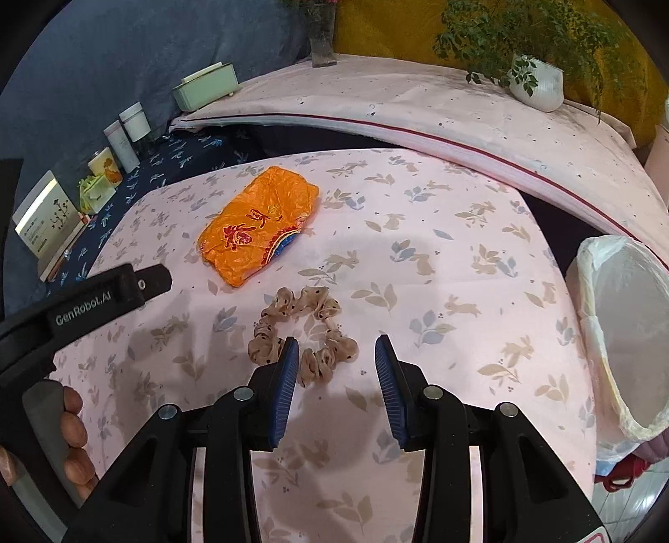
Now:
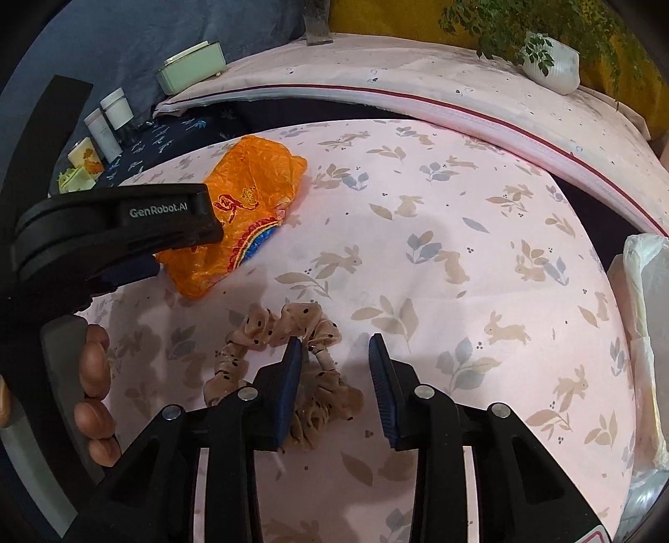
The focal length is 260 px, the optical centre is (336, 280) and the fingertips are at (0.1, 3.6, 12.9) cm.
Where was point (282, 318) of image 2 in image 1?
[301, 297]
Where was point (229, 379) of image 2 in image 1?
[265, 339]
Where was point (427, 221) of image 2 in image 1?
[406, 232]
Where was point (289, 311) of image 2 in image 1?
[306, 292]
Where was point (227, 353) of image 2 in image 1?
[263, 322]
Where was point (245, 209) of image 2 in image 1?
[272, 220]
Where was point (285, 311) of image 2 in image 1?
[304, 292]
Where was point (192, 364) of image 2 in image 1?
[235, 333]
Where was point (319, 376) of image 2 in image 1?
[327, 332]
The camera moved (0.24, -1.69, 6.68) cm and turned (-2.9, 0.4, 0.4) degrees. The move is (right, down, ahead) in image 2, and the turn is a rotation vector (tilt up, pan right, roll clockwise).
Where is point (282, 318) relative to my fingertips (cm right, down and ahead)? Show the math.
Match in image 1: (301, 297)
Lens distortion: small
Without the rotation = (301, 297) rotated by (2.9, -0.4, -0.4) degrees = (299, 284)
Disparity in y = 284 − 318 = -34 px
Pixels from centre = 284 − 280 = 4 px
Depth = (focal length × move down − pixels from centre × move ahead) ÷ disparity = (260 × (-1.69) − 4 × 6.68) ÷ (-34) = (-439.4 − 26.72) ÷ (-34) = -466.12 ÷ (-34) = 13.7 cm
Right of the camera = (x − centre x) × depth ÷ focal length = (282 − 336) × 13.7 ÷ 260 = -2.8 cm
Down from the camera = (y − centre y) × depth ÷ focal length = (318 − 280) × 13.7 ÷ 260 = 2.0 cm
Offset = (right, down, depth) − fingertips = (-2.8, 2.0, 13.7) − (0.1, 3.6, 12.9) = (-2.9, -1.6, 0.8) cm
Between the fingers? maybe
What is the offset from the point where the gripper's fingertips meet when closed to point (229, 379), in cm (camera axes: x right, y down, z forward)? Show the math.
Match in image 1: (265, 339)
Lens distortion: too large to triangulate
Estimated depth ≈ 11.7 cm
Right of the camera ≈ -5.4 cm
Down from the camera ≈ 5.0 cm
Offset = (right, down, depth) − fingertips = (-5.4, 5.0, 11.7) − (0.1, 3.6, 12.9) = (-5.5, 1.4, -1.2) cm
Between the fingers? no
